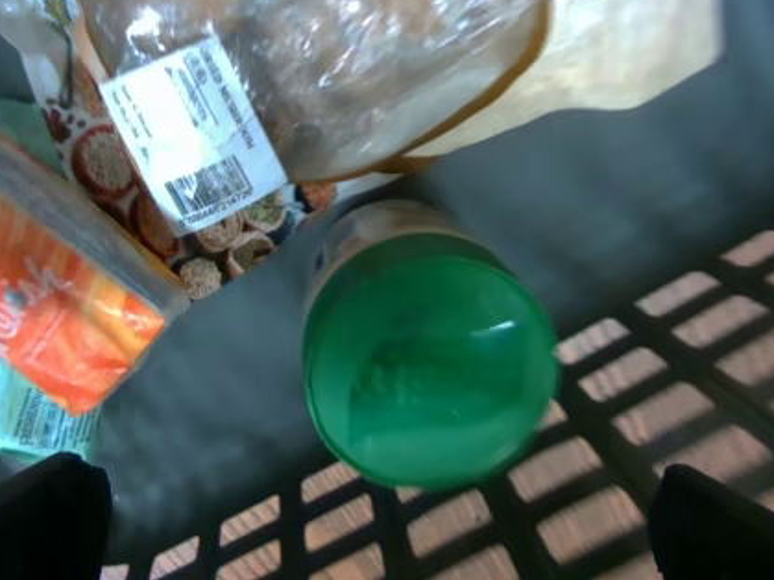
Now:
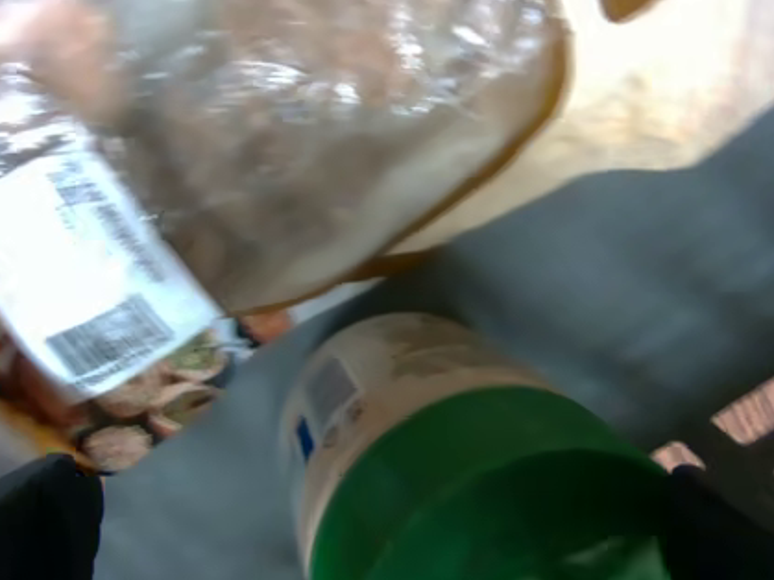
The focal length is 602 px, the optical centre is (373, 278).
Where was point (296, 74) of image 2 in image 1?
[358, 9]
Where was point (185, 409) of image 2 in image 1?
[250, 256]
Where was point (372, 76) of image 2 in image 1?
[411, 16]
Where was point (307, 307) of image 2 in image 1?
[347, 186]
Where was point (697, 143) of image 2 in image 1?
[640, 91]
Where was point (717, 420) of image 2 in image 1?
[639, 303]
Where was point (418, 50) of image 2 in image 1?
[445, 1]
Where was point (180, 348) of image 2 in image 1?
[256, 202]
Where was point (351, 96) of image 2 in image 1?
[395, 29]
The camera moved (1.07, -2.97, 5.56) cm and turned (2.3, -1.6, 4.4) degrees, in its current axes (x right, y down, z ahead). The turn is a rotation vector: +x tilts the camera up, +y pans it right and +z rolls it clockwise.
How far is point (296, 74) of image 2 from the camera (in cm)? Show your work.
In image 1: (358, 9)
Lens distortion: small
Corrected for the turn = (358, 9) rotated by (-2.3, 1.6, -4.4) degrees = (356, 39)
Parallax in x = 356 − 296 = 60 px
Pixels from centre = 356 − 373 = -17 px
Depth = (focal length × move right − pixels from centre × move ahead) ÷ parallax = (602 × 1.07 − (-17) × 5.56) ÷ 60 = (644.14 − (-94.52)) ÷ 60 = 738.66 ÷ 60 = 12.3 cm
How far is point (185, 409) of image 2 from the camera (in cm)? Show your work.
In image 1: (250, 256)
Lens distortion: small
Corrected for the turn = (250, 256) rotated by (-2.3, 1.6, -4.4) degrees = (267, 289)
Parallax in y = 289 − 409 = -120 px
Pixels from centre = 289 − 278 = 11 px
Depth = (focal length × move down − pixels from centre × move ahead) ÷ parallax = (602 × (-2.97) − 11 × 5.56) ÷ (-120) = (-1787.94 − 61.16) ÷ (-120) = -1849.1 ÷ (-120) = 15.4 cm
